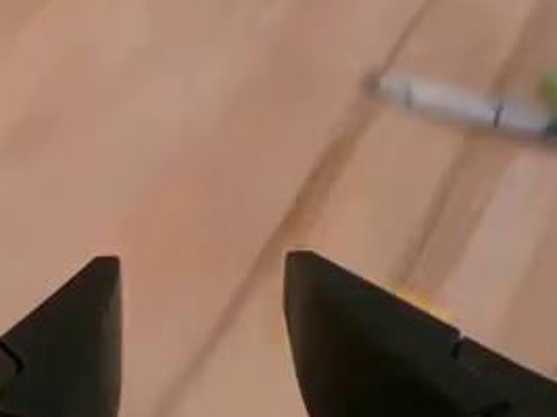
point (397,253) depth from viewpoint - 295 mm
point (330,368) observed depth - 92 mm
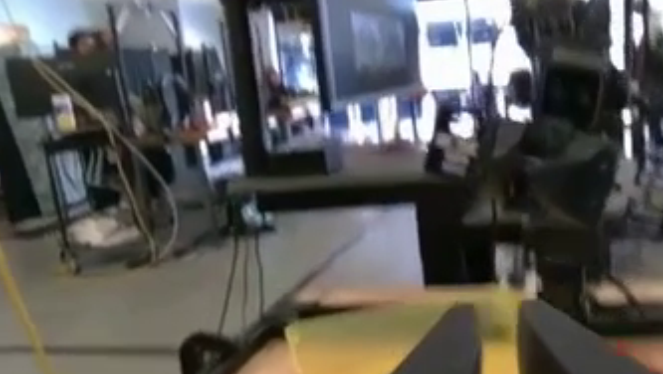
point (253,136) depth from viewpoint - 1227 mm
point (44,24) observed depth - 5392 mm
